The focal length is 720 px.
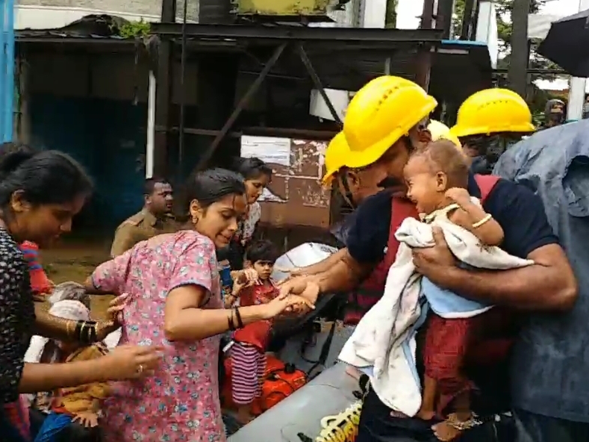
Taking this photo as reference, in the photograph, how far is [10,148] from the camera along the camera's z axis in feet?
7.83

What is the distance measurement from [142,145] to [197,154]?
333 centimetres

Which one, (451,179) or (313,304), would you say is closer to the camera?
(451,179)

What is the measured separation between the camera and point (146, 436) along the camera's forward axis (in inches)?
97.2

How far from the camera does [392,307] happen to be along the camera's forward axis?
83.1 inches

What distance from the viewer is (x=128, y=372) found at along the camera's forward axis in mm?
2166

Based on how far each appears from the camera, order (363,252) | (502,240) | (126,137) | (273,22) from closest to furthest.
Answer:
1. (502,240)
2. (363,252)
3. (273,22)
4. (126,137)

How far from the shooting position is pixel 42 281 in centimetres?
341

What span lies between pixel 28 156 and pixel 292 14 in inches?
206

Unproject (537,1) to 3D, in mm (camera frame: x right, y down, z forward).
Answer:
(6544, -5911, 19269)

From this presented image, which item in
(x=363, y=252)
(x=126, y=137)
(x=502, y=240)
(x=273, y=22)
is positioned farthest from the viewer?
(x=126, y=137)

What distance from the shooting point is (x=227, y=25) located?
7.10m

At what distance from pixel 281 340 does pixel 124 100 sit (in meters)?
6.81

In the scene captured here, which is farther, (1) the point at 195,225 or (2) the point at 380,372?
(1) the point at 195,225

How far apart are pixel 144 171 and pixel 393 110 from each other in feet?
30.5

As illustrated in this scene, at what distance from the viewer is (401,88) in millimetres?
2445

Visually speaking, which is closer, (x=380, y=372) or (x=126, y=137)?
(x=380, y=372)

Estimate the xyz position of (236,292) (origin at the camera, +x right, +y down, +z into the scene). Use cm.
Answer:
(-31, 38, 386)

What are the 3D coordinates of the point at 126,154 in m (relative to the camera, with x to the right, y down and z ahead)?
(-2.76, -1.09, 11.83)

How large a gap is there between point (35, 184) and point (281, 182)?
5.19 metres

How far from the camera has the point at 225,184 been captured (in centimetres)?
272

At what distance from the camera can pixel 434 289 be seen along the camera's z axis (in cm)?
207

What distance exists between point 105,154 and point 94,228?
4.06 feet
